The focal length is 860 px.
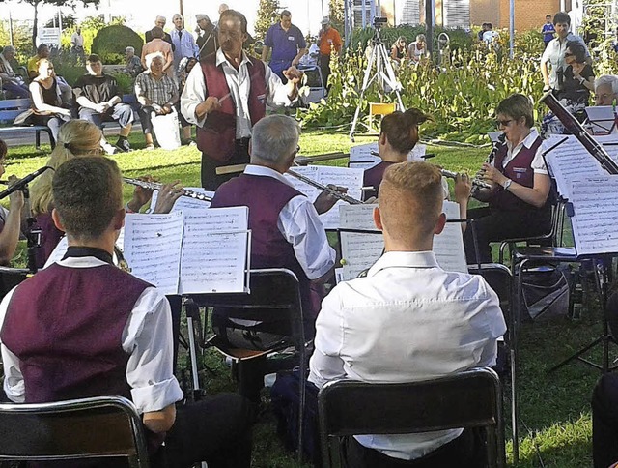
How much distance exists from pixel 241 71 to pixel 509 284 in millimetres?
2923

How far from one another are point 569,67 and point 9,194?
6.63 metres

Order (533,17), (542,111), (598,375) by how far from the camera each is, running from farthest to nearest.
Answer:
(533,17) → (542,111) → (598,375)

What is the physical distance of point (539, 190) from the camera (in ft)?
16.0

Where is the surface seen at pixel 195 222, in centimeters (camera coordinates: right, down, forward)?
(-42, -4, 323)

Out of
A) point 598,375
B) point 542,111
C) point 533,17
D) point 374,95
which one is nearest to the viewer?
point 598,375

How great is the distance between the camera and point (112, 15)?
90.9 ft

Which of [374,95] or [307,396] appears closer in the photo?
[307,396]

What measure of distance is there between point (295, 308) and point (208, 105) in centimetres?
247

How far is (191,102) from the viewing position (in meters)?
5.64

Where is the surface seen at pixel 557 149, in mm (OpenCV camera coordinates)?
(1314, -446, 4566)

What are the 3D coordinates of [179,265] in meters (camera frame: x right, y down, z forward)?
(-0.47, 0.11, 3.15)

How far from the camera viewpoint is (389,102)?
12.1m

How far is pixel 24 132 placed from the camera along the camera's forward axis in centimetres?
1255

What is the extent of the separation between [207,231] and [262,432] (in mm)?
1045

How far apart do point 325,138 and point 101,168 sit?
9591 millimetres

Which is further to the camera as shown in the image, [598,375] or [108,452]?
[598,375]

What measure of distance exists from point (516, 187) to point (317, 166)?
1.23 metres

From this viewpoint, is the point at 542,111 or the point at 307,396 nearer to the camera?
the point at 307,396

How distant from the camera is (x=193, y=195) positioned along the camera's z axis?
155 inches

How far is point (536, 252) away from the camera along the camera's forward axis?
4.33 metres

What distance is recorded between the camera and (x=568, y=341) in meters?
4.68

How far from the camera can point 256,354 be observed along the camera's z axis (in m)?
3.57
